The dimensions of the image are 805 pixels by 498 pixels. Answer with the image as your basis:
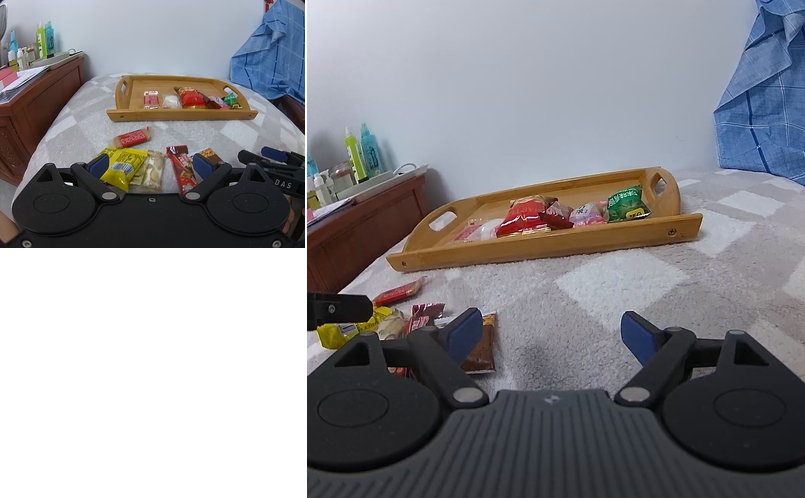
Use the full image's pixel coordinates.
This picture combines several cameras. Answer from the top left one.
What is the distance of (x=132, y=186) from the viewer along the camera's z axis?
18.3cm

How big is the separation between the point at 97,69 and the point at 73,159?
0.585m

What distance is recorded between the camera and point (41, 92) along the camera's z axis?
29.6 cm

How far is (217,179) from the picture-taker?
0.239 feet

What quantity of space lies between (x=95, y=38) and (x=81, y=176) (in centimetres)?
71.4

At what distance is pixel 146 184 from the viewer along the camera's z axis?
0.182m

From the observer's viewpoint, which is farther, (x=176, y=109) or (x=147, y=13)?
(x=147, y=13)

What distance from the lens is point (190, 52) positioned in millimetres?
662

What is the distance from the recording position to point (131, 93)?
39.8cm

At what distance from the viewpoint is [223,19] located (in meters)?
0.548

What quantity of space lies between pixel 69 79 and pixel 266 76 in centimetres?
102.5

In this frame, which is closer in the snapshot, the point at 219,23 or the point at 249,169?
the point at 249,169

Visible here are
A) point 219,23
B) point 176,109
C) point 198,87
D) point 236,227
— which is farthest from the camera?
point 219,23

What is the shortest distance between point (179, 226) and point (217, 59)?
0.828 meters

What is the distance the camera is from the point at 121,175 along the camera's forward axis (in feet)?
0.550

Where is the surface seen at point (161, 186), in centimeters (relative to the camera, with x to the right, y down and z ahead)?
(1.3, 9.2, 18.5)

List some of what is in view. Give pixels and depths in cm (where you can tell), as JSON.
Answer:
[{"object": "clear biscuit packet", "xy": [154, 174]}, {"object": "red chocolate bar", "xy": [183, 169], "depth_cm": 19.5}, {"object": "red wafer bar", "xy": [132, 138], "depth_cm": 24.8}, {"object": "red peanut bag", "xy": [191, 98], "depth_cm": 32.0}, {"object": "brown nut bar", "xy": [208, 154]}, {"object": "green packet", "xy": [231, 99], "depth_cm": 33.5}]

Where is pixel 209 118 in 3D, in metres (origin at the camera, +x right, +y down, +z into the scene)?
(0.131, -0.005, 0.309)
